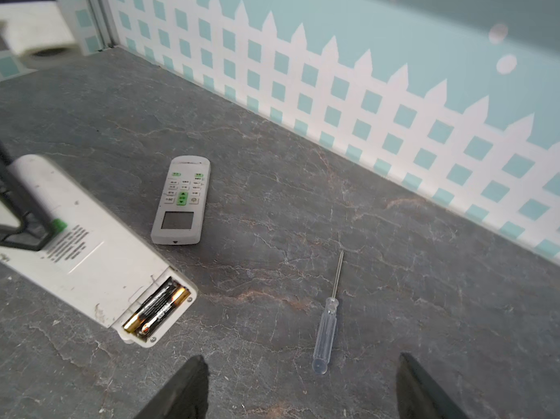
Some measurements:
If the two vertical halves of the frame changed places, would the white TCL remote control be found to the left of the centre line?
no

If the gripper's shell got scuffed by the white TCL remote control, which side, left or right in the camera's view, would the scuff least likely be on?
right

